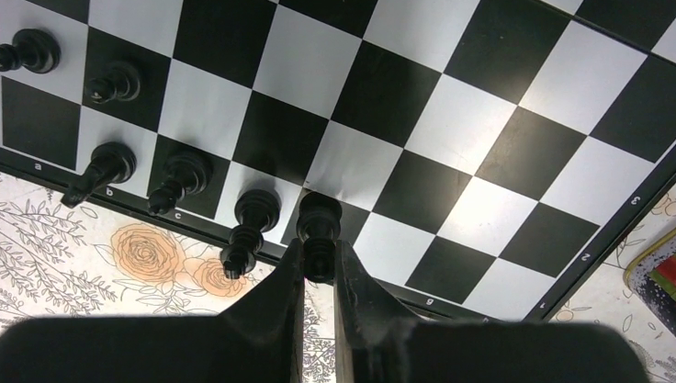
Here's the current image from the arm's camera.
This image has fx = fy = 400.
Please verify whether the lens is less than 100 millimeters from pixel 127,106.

no

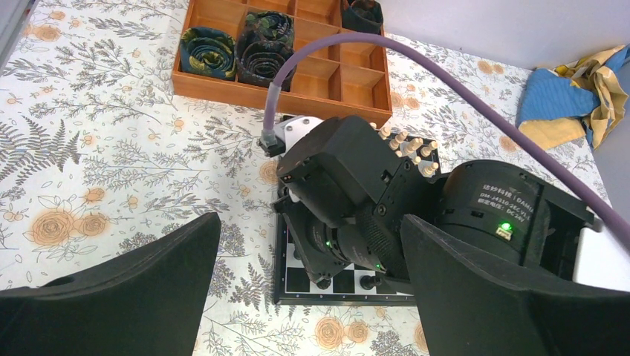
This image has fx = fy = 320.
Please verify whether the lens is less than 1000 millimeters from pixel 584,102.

yes

